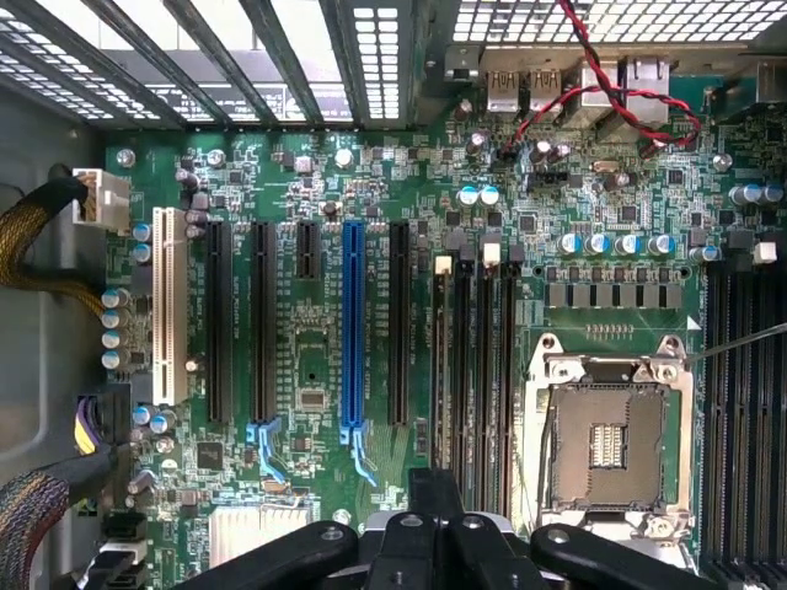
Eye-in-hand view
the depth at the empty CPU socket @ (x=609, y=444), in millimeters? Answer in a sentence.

The estimated depth of the empty CPU socket @ (x=609, y=444) from the camera is 221 mm.

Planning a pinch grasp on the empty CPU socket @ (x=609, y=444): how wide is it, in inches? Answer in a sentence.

To grasp the empty CPU socket @ (x=609, y=444), the gripper must open about 1.9 in.

